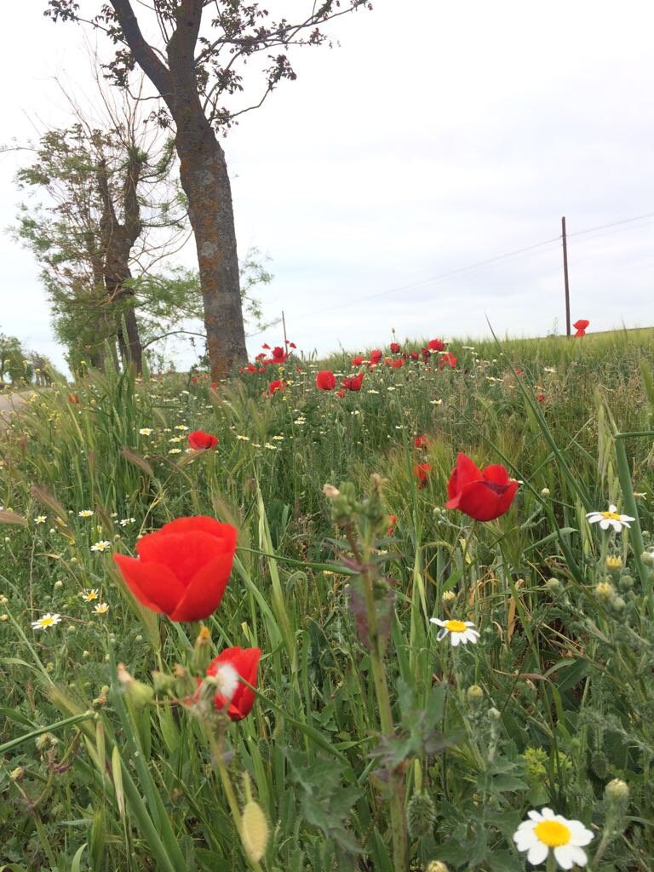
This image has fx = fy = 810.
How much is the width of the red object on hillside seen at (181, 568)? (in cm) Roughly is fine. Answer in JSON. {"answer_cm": 6}
